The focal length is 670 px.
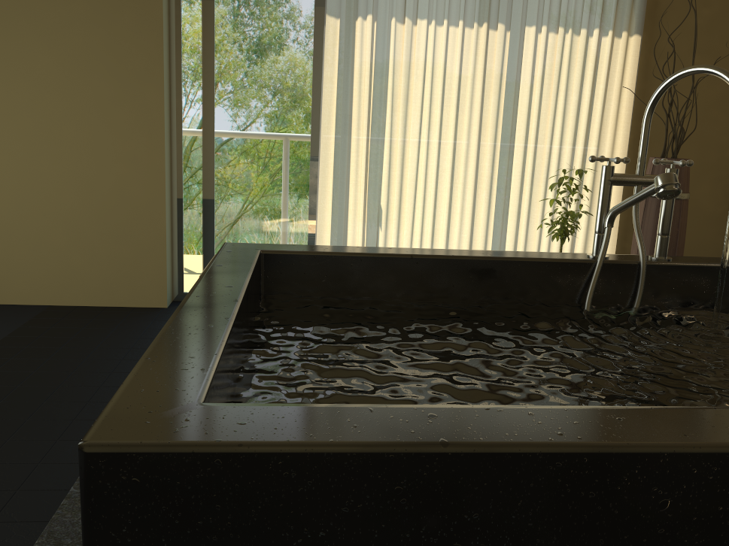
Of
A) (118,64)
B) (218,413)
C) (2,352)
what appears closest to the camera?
(218,413)

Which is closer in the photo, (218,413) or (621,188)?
(218,413)

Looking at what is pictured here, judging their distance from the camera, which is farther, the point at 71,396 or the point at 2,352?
the point at 2,352

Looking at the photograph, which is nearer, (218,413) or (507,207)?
(218,413)

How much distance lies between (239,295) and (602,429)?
2.14 feet

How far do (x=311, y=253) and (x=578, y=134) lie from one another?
265cm

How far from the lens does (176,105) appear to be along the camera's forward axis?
3.72 m

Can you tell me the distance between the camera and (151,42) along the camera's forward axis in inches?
137

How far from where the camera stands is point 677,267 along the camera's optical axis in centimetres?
164

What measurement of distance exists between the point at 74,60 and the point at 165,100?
0.49 m

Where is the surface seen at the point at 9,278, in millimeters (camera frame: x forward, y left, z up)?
(3684, 1957, -31)

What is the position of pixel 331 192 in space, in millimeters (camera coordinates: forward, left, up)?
(3699, 184, 445)

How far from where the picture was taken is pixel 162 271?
375 cm

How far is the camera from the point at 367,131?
3637 mm

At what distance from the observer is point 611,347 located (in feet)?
4.30

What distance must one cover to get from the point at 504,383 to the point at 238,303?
45 cm

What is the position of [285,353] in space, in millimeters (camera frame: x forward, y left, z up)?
(1192, 141, -143)

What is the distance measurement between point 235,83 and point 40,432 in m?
2.22

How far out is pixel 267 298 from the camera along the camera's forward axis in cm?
156

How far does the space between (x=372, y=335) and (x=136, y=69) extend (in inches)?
109

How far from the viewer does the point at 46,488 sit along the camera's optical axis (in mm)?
1894

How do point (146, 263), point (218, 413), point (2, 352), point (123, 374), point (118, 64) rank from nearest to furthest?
1. point (218, 413)
2. point (123, 374)
3. point (2, 352)
4. point (118, 64)
5. point (146, 263)

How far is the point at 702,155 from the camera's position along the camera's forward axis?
387cm
